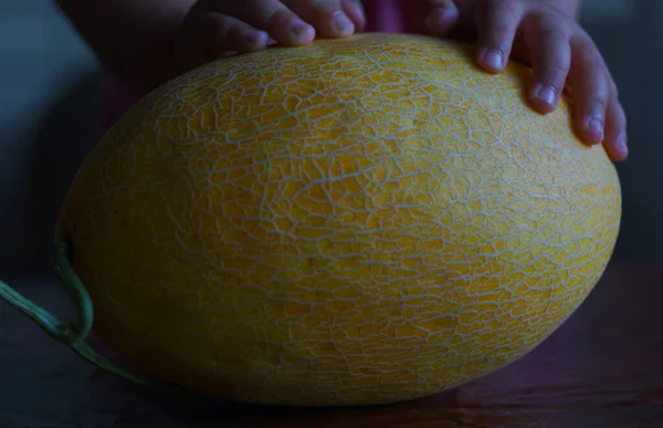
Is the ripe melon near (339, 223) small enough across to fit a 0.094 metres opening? no
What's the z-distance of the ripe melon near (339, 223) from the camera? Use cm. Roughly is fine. about 51 centimetres
